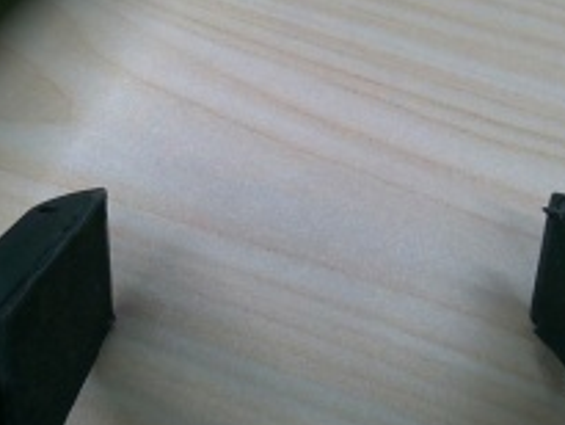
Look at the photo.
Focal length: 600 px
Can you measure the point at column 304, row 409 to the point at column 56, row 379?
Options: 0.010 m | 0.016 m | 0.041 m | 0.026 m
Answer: 0.041 m
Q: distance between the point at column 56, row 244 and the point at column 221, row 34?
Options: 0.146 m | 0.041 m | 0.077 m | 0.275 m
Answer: 0.077 m
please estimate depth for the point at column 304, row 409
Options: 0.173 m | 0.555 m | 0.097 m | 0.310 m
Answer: 0.097 m
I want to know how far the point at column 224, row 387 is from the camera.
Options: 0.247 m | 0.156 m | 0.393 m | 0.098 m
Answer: 0.098 m
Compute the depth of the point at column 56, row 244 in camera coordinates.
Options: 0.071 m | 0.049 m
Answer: 0.071 m
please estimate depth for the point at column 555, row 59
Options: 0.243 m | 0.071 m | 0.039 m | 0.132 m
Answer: 0.132 m
